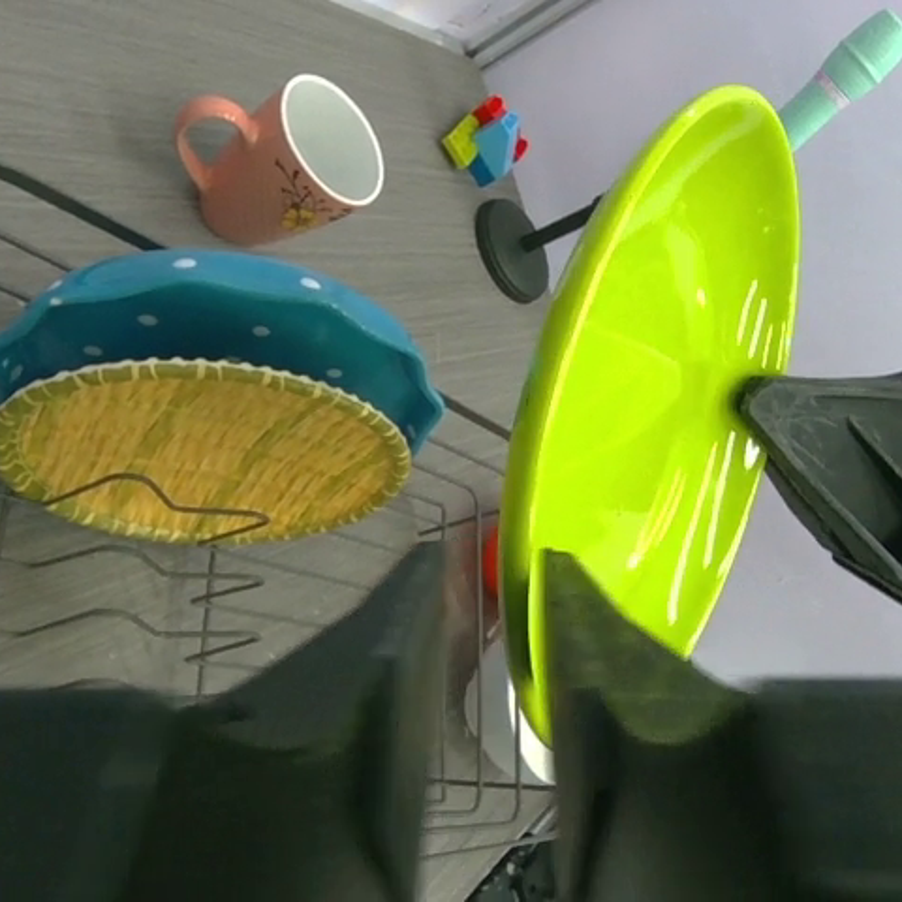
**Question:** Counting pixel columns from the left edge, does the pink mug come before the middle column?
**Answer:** Yes.

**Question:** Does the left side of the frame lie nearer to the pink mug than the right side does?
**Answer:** Yes.

